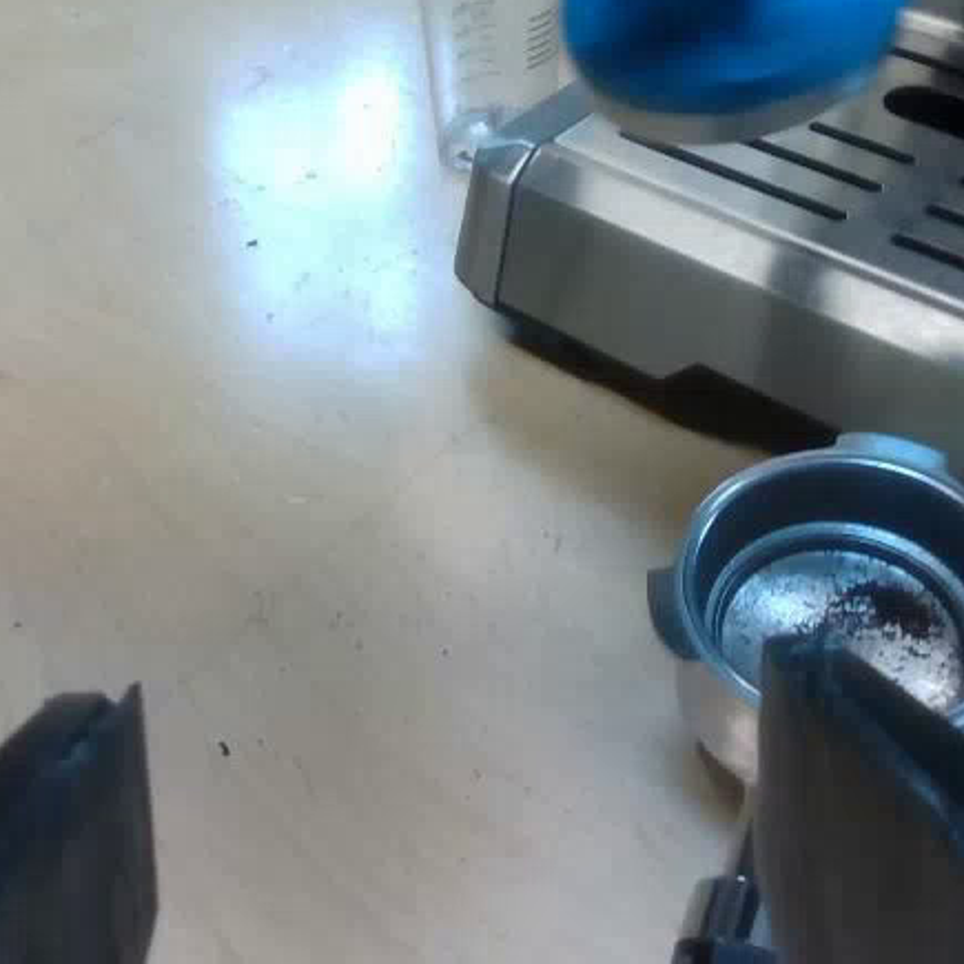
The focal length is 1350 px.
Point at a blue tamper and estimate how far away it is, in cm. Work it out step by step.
Location: (739, 1)
Endpoints: (561, 21), (896, 21)
Apparent span = 896 − 561 = 335 px
Real span ≈ 4.7 cm
Depth = focal length × real span ÷ apparent span = 1350 × 4.7 ÷ 335 = 18.9 cm
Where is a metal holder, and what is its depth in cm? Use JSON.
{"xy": [860, 599], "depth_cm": 25.0}
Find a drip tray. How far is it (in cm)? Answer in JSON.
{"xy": [860, 189], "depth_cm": 33.1}
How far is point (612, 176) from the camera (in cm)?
34.4
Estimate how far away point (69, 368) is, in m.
0.393
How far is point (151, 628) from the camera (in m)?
0.320
